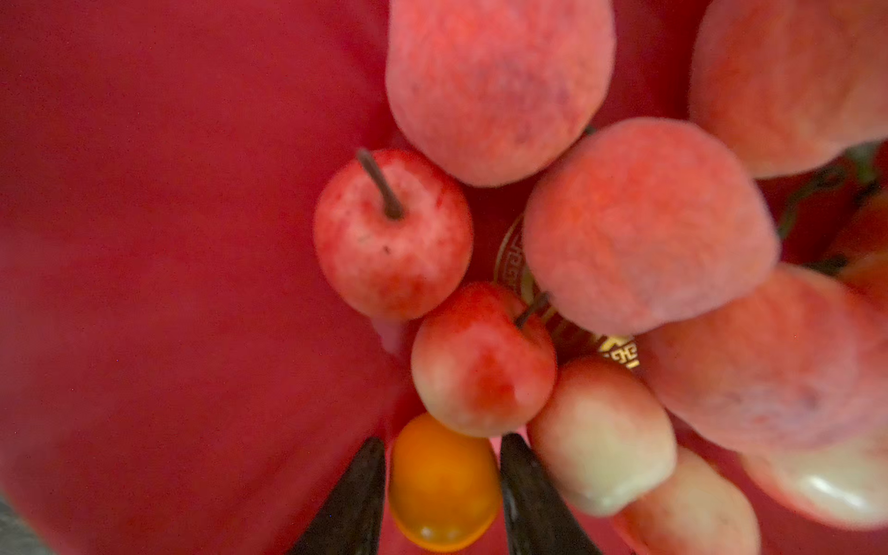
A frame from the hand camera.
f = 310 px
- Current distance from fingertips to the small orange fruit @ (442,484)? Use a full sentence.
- From the end effector fingertips to the small orange fruit @ (442,484) it is 16 mm.
